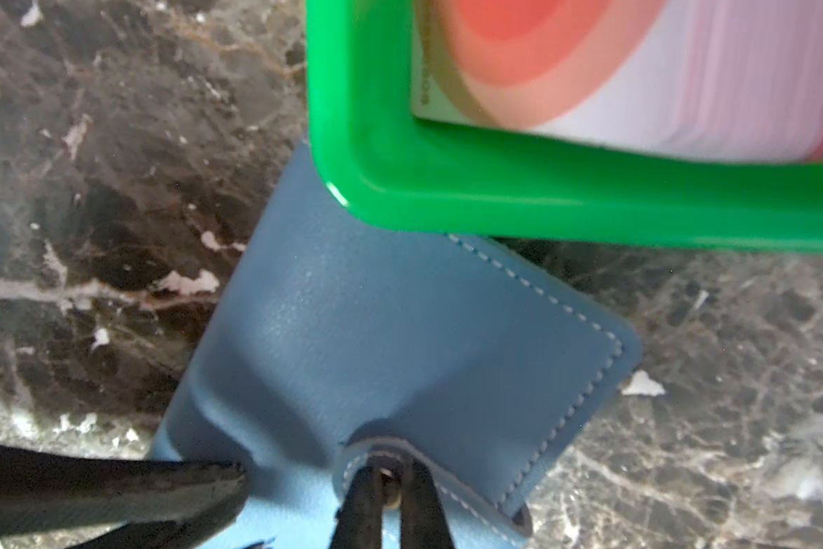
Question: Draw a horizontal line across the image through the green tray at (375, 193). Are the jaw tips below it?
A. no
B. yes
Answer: B

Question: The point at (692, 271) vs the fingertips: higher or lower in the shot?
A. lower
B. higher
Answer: B

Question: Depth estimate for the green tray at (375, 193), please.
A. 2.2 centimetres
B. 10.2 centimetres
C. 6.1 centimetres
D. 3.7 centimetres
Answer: C

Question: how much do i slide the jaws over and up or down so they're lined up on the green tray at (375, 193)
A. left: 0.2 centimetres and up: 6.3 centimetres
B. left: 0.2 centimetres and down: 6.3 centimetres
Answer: A

